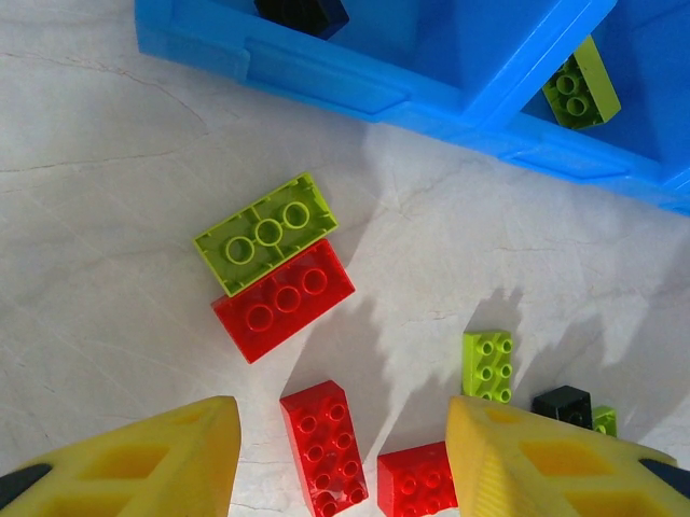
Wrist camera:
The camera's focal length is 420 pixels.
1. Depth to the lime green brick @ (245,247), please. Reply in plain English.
The lime green brick @ (245,247) appears at a camera distance of 19.9 cm.
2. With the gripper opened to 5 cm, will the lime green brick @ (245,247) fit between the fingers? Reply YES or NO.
YES
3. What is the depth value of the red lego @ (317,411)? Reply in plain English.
The red lego @ (317,411) is at a depth of 21.5 cm.
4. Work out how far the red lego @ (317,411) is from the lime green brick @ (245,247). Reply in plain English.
Measured point to point, the red lego @ (317,411) and the lime green brick @ (245,247) are 9.1 cm apart.
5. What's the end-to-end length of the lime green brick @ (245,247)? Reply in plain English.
Physically, the lime green brick @ (245,247) is about 6.3 cm in length.
